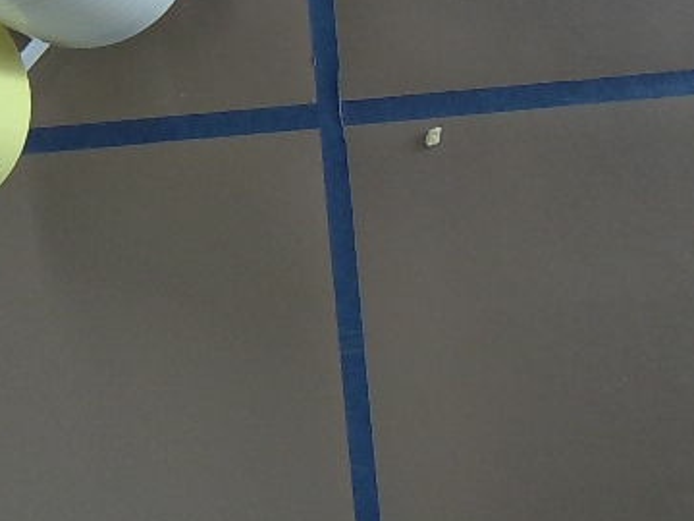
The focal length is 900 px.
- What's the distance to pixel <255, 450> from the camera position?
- 0.356m.
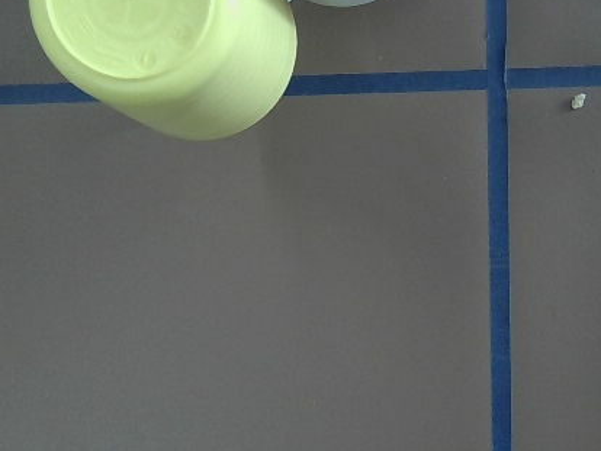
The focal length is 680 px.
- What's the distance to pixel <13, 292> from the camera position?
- 0.357m.
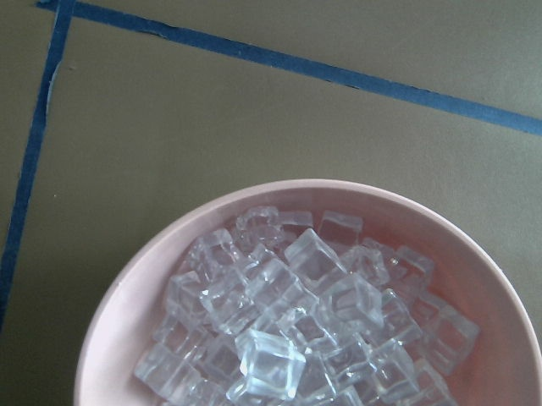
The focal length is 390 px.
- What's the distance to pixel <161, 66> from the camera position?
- 0.255m.
